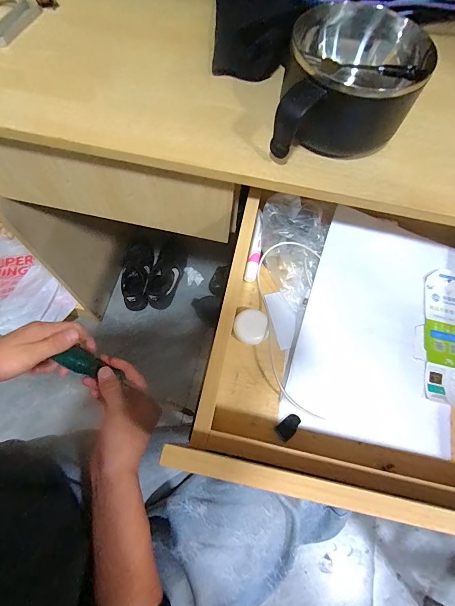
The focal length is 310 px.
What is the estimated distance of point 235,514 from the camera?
0.368 m

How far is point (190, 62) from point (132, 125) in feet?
0.444

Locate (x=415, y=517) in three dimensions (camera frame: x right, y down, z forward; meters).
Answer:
(0.149, 0.170, 0.248)

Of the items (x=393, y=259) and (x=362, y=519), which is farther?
(x=362, y=519)

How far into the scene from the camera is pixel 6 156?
43.6 centimetres

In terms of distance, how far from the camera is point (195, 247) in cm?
109.2

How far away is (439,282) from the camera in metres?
0.449

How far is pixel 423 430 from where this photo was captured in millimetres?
384

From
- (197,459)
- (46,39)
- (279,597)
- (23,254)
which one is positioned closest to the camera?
(197,459)

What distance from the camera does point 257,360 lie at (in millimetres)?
413

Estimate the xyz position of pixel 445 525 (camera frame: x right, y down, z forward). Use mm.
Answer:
(170, 174, 245)

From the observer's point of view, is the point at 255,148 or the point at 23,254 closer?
the point at 255,148

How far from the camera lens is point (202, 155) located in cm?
36.3

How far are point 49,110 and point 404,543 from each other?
1.196 m

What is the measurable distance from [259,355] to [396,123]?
316 millimetres

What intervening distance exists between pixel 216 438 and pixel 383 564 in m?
0.857

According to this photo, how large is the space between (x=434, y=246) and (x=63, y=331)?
523mm

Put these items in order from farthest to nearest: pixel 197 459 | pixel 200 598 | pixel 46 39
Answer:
pixel 46 39, pixel 200 598, pixel 197 459

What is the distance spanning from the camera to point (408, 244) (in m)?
0.459

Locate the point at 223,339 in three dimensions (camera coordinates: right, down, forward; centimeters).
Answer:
(-0.4, 3.9, 34.1)

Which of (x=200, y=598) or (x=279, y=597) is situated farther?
(x=279, y=597)

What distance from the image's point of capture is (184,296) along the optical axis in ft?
3.573

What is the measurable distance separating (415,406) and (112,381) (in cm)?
37.7
